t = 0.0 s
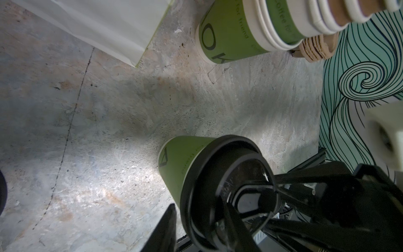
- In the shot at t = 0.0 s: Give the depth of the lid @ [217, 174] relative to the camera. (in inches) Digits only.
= 3.8
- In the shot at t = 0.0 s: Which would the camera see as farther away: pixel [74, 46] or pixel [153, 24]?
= pixel [74, 46]
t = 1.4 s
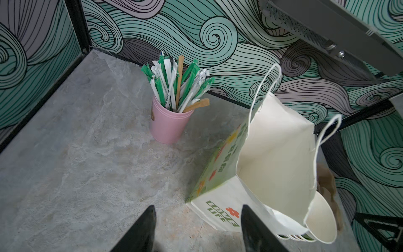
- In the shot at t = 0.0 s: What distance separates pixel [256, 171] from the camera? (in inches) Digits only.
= 4.5
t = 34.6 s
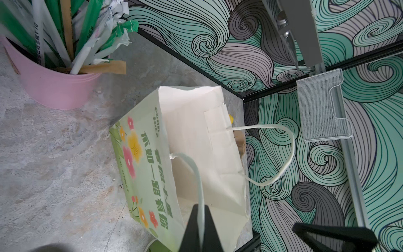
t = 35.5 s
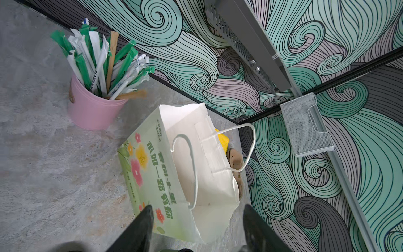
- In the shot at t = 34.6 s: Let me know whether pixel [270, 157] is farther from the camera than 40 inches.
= Nope.
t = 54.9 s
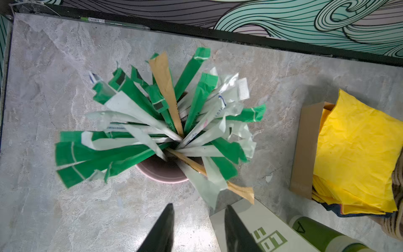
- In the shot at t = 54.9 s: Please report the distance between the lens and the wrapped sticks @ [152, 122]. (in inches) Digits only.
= 5.3
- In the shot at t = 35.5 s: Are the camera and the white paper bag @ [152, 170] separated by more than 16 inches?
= Nope.
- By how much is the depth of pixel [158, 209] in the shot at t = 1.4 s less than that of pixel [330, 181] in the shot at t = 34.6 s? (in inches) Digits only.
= 9.7
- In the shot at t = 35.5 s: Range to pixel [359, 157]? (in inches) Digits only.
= 22.9
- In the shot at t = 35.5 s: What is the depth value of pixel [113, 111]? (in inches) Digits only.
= 12.9
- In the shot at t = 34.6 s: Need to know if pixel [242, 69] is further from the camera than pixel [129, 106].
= Yep.
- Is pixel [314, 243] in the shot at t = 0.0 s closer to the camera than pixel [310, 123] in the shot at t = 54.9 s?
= Yep.
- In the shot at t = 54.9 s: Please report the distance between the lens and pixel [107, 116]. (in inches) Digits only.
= 4.3
